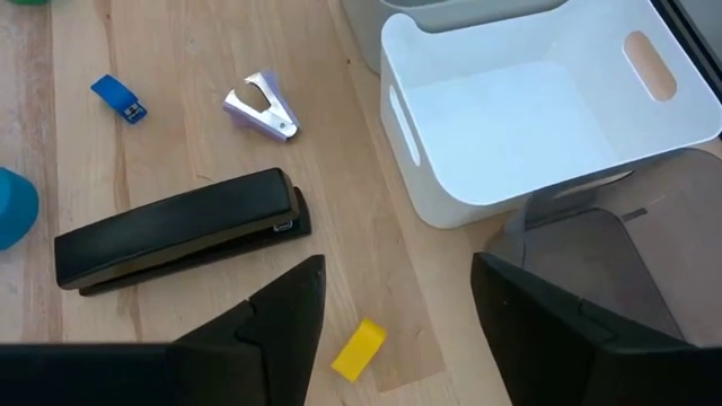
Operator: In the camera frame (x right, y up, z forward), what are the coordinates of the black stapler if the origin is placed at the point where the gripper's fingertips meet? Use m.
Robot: (-0.115, -0.005, 0.099)
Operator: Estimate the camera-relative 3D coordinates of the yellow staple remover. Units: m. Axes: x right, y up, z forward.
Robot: (-0.001, -0.088, 0.223)
